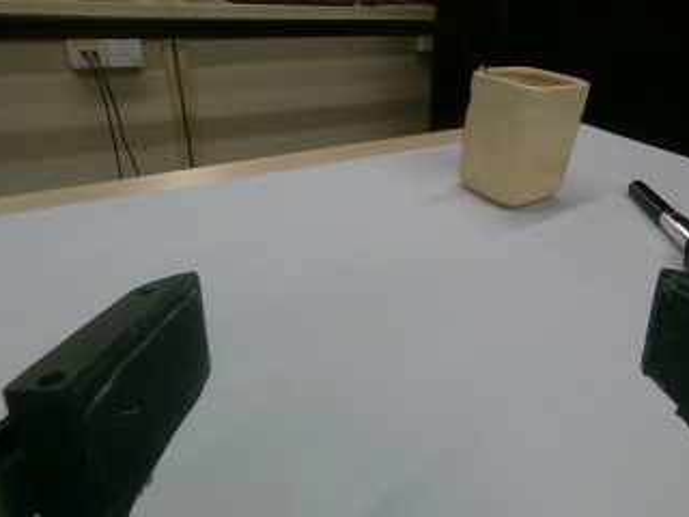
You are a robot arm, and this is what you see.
the brush at (683, 229) distance from viewpoint = 36.2cm
the cup at (519, 134) distance from viewpoint = 38.0cm
pixel (341, 291) distance from viewpoint = 30.7cm
pixel (18, 222) distance from viewpoint = 37.4cm
pixel (405, 238) distance from viewpoint = 37.0cm
pixel (528, 48) distance from viewpoint = 130.2cm
